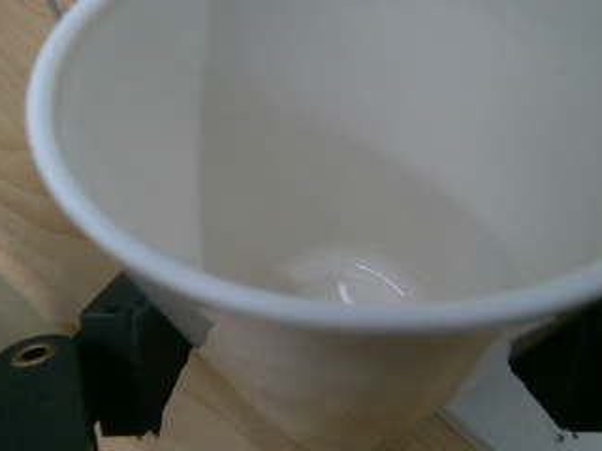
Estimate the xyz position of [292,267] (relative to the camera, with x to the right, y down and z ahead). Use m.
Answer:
(-0.003, 0.018, 0.172)

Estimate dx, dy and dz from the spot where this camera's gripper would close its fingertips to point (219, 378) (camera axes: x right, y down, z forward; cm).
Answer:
(-4.6, 6.2, 7.0)

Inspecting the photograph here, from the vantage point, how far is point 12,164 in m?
0.249

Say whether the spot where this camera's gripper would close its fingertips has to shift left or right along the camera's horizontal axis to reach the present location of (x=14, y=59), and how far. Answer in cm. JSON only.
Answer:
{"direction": "left", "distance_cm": 22.8}

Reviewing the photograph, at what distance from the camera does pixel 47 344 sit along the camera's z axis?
65 millimetres

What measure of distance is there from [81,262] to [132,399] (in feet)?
0.544

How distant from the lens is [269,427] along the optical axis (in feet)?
0.563

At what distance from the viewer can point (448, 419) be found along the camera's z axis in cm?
17.0

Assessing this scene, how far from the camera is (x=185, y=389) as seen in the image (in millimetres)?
180

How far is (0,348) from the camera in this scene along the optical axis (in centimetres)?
18.7

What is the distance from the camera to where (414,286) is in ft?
0.540

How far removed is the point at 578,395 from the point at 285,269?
0.378 ft

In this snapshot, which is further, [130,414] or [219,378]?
[219,378]

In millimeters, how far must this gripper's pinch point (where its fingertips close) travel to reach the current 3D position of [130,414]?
63

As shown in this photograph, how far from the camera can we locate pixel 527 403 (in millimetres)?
169

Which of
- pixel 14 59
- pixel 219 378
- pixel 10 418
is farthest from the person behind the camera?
pixel 14 59

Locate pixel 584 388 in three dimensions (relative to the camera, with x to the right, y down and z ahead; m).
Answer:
(0.048, 0.028, 0.069)

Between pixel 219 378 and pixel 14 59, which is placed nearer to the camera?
pixel 219 378

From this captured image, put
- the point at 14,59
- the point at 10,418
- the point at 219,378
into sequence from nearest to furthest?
1. the point at 10,418
2. the point at 219,378
3. the point at 14,59

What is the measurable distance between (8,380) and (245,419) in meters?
0.131

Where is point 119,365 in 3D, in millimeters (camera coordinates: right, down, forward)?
(-30, 24, 69)

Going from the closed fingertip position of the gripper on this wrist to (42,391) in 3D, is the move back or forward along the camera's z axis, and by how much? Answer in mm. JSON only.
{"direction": "back", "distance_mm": 56}

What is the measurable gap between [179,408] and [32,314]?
87 millimetres

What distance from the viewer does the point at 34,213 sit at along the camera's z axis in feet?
0.750

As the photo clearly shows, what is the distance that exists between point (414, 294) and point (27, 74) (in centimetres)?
31.4

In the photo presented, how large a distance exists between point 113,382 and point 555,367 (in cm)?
7.8

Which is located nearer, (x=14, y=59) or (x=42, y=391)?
(x=42, y=391)
